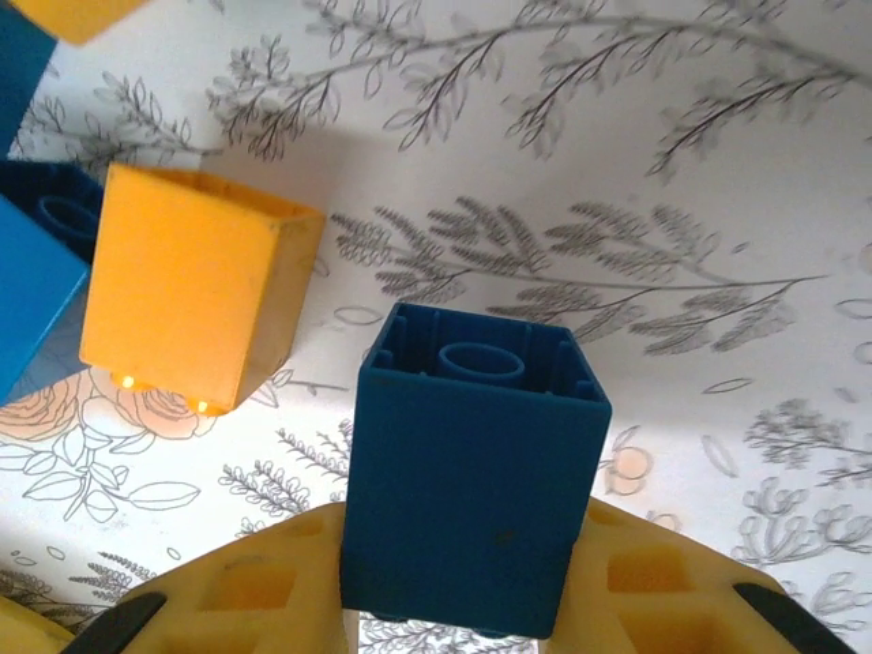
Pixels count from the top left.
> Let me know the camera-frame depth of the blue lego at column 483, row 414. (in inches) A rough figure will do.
Around 3 in
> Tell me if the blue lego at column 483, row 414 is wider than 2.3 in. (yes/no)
No
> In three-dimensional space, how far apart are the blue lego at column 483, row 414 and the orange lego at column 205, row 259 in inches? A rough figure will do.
Around 2 in
